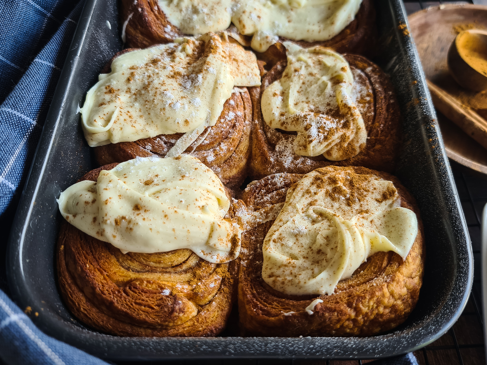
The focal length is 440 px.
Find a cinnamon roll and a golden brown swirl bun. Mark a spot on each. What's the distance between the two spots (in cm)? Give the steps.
Cinnamon roll: pixel (330, 255), depth ≈ 22.4 cm
Golden brown swirl bun: pixel (350, 296), depth ≈ 21.9 cm
Difference across the image ≈ 2.2 cm
Depth difference = 22.4 − 21.9 = 0.5 cm
Straight-line distance = √(difference across the image² + depth difference²) = √(2.2² + 0.5²) = 2.3 cm
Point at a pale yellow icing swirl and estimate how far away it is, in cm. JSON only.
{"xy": [156, 209], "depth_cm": 22.3}
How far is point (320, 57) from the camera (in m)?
0.307
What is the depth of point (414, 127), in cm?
27.0
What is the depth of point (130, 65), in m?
0.280
